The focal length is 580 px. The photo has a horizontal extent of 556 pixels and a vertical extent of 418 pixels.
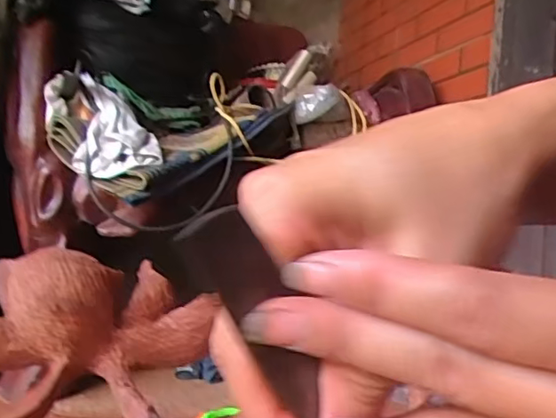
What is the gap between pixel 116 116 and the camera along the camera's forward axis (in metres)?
0.987

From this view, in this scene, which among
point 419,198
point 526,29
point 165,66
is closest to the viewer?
point 419,198

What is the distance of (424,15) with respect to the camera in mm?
1399

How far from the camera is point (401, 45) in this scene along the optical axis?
1498 mm

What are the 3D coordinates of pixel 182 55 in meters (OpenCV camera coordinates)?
(-0.210, -0.337, 1.269)

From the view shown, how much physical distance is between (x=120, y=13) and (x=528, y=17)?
0.812m

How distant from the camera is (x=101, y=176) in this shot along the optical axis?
2.902 ft

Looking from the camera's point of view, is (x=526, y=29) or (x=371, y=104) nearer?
(x=526, y=29)

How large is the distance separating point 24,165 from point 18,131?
6.1cm

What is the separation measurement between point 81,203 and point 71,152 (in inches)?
5.81

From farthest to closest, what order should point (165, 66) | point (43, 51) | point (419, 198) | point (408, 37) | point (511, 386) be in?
point (408, 37), point (165, 66), point (43, 51), point (419, 198), point (511, 386)

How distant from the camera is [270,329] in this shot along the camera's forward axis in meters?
0.145

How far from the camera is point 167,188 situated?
0.923 metres

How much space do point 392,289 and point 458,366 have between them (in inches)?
0.93

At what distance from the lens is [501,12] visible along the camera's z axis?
1211 millimetres

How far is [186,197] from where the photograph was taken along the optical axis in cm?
105.4

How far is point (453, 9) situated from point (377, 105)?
0.271 metres

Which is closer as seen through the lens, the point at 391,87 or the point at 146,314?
the point at 146,314

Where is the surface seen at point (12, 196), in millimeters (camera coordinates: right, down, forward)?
(-473, -23, 1027)

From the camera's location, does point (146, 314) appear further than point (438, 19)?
No

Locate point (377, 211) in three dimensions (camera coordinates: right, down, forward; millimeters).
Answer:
(26, 1, 152)

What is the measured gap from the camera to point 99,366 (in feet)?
0.654
